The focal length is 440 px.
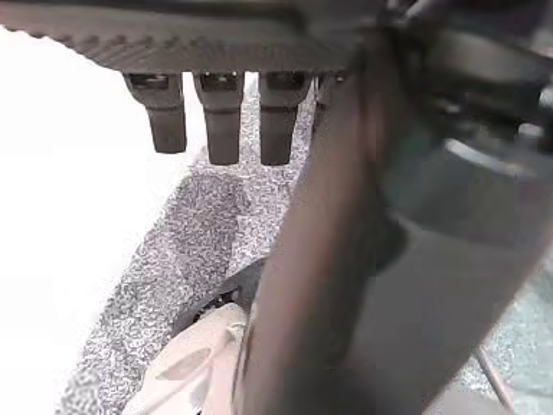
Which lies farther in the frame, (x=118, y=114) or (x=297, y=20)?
(x=118, y=114)

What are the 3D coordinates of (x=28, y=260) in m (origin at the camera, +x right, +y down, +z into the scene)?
(-0.318, 0.067, 0.546)

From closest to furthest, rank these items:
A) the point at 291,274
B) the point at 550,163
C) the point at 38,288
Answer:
the point at 550,163, the point at 291,274, the point at 38,288

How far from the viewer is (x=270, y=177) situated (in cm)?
60.9

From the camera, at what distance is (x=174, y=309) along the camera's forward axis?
1.844 ft

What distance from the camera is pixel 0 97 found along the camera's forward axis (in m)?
0.568

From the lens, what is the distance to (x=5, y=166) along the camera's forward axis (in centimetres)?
55.7

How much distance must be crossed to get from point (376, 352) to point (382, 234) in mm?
20

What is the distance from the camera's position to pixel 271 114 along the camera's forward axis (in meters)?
0.161

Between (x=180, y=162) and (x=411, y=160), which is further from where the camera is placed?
(x=180, y=162)

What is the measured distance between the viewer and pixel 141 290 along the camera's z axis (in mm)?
560

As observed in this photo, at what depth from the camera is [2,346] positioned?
52.9 cm

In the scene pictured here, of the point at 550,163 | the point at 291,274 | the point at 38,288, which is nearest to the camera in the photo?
the point at 550,163

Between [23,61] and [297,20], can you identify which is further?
[23,61]

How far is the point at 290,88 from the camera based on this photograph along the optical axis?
134mm

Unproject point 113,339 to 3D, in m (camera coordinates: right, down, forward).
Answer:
(-0.206, 0.165, 0.547)

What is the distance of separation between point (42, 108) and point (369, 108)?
0.631 metres

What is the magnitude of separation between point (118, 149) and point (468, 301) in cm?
58.7

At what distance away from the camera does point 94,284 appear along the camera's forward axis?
55.3 centimetres

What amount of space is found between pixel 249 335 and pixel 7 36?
671 millimetres

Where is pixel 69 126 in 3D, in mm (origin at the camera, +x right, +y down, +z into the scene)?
(-284, -110, 576)

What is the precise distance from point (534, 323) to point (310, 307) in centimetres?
63.5

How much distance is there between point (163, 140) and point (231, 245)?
0.428m
